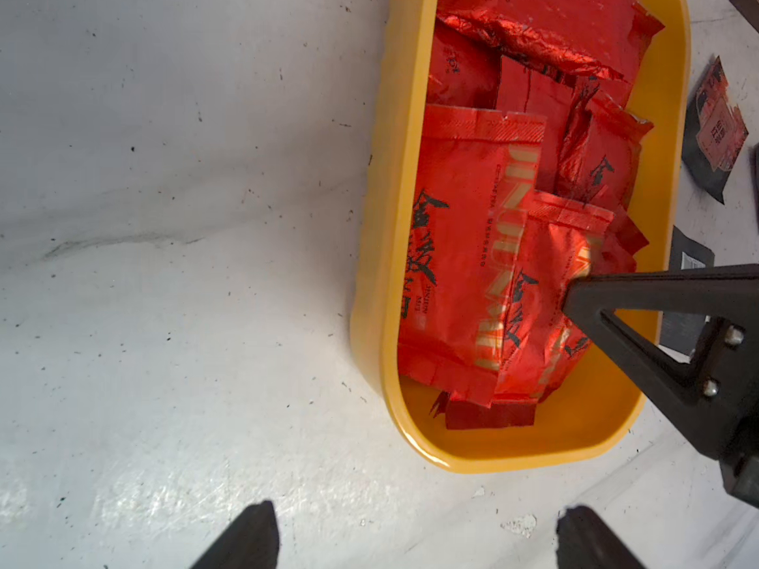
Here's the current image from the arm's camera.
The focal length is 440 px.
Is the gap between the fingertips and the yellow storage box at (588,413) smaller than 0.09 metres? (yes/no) No
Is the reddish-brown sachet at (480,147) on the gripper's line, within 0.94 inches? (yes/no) No
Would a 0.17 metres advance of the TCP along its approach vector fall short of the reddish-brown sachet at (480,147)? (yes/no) No
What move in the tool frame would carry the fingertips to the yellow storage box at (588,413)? 0.088 metres to the right, then 0.077 metres down, then 0.118 metres forward
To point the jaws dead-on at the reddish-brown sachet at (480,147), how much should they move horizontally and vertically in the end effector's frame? 0.022 metres to the right, then 0.054 metres up
